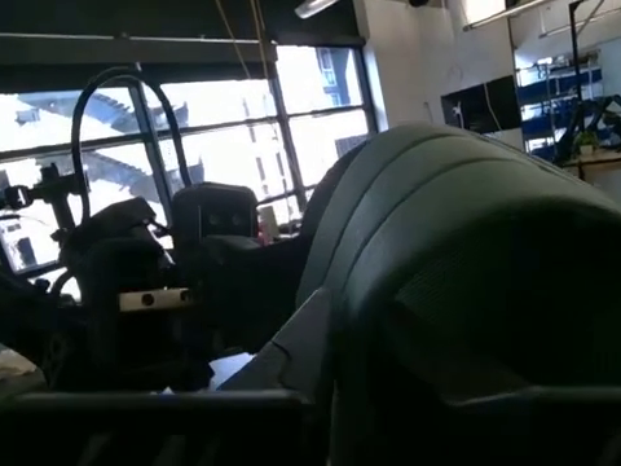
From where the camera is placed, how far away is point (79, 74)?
343.3 centimetres

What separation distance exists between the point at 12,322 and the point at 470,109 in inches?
147.00

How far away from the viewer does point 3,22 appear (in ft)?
10.10

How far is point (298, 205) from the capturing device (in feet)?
14.73

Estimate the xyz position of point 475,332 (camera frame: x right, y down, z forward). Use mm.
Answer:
(51, 30, 128)

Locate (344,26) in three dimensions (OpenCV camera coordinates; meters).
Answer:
(0.388, -2.334, 4.729)

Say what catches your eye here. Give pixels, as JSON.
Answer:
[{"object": "ribbed strap", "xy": [498, 246]}]

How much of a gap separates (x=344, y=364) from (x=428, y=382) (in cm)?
3.6

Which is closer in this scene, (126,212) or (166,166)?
(126,212)

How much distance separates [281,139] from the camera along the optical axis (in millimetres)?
4438

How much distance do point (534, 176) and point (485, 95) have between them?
3805 mm

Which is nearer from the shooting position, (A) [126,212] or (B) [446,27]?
(A) [126,212]

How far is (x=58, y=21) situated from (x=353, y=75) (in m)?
3.00

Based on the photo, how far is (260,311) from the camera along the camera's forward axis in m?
0.24

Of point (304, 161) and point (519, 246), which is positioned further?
point (304, 161)

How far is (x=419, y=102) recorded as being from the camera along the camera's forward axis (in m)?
4.97

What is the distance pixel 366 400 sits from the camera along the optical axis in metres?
0.10

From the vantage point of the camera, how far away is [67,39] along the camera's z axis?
3331 mm
